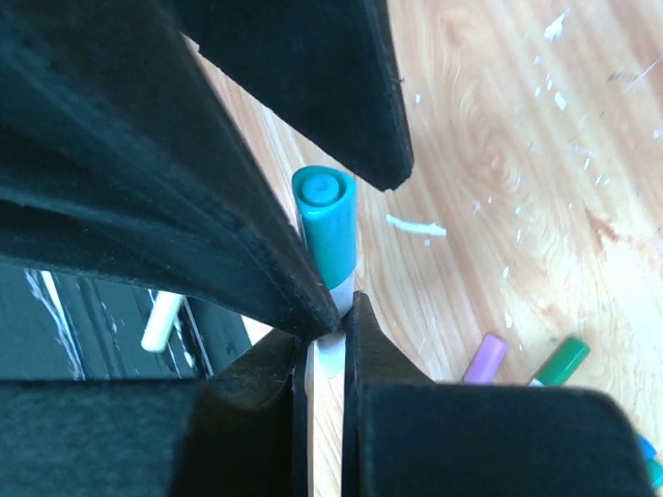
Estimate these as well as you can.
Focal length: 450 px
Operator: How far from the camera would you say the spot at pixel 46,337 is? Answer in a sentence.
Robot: The distance from the camera to the spot at pixel 46,337 is 26.5 centimeters.
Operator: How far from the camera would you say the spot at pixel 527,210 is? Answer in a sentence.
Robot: The distance from the camera to the spot at pixel 527,210 is 23.8 centimeters.
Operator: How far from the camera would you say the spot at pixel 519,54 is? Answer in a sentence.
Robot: The distance from the camera to the spot at pixel 519,54 is 24.4 centimeters.
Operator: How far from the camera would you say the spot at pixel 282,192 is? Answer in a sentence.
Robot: The distance from the camera to the spot at pixel 282,192 is 25.6 centimeters.
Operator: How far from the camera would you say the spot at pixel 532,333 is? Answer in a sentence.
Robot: The distance from the camera to the spot at pixel 532,333 is 23.4 centimeters.
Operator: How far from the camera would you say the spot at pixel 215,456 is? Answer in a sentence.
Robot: The distance from the camera to the spot at pixel 215,456 is 4.1 centimeters.
